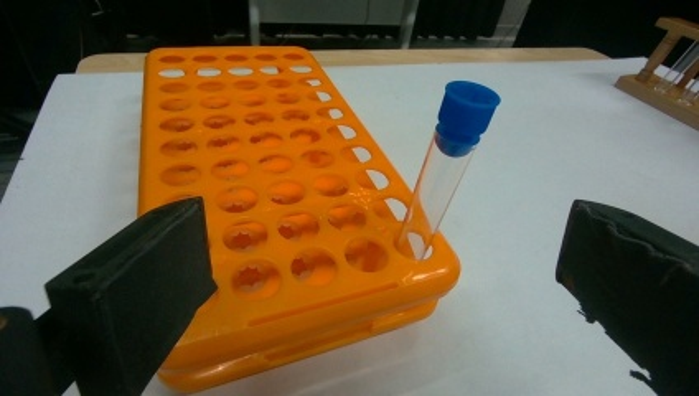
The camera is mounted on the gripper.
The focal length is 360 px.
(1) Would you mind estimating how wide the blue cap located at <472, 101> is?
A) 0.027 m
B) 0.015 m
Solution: B
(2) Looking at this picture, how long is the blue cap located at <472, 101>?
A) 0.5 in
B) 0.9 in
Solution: B
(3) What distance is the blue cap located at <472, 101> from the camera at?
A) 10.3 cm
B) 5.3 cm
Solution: A
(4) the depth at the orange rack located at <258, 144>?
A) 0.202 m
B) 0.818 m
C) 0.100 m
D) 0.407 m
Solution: A
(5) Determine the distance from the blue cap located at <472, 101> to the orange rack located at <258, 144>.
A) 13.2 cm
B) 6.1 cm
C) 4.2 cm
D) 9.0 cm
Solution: A
